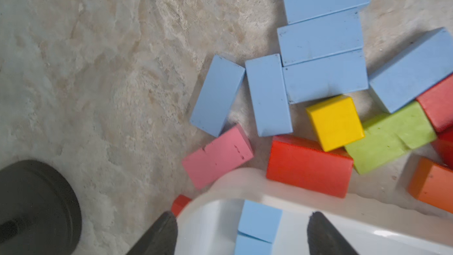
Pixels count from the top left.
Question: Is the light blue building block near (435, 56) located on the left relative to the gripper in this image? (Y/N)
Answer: N

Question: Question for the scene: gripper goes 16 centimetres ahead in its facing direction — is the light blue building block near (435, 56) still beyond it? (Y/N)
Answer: N

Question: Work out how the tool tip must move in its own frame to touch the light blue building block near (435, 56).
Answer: right: 13.4 centimetres, up: 4.3 centimetres, forward: 8.4 centimetres

